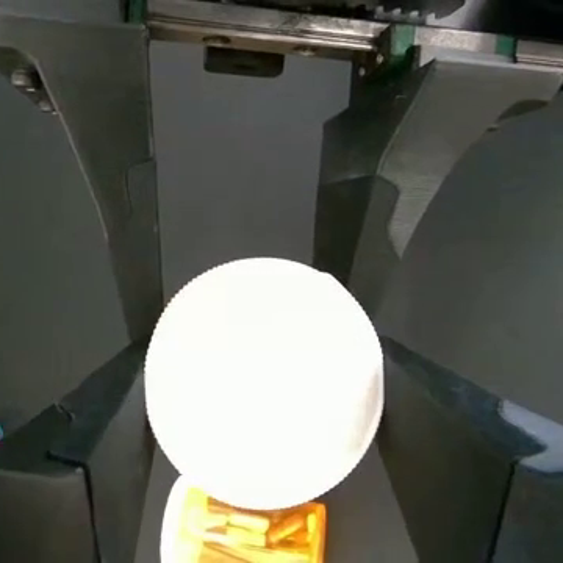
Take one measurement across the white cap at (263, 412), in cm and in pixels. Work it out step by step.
Physical size ≈ 4.5 cm
Endpoints: (263, 258), (263, 509)
Size in pixels = 509 - 258 = 251 px
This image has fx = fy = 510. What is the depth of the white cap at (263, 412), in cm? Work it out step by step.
Distance = focal length * physical size / size in pixels = 510 * 4.5 / 251 = 9.1 cm
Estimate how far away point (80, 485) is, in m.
0.06
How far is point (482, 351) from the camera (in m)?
0.24
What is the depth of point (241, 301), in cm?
9.4
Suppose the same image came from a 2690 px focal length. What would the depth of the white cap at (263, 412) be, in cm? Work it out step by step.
Distance = focal length * physical size / size in pixels = 2690 * 4.5 / 251 = 48.2 cm
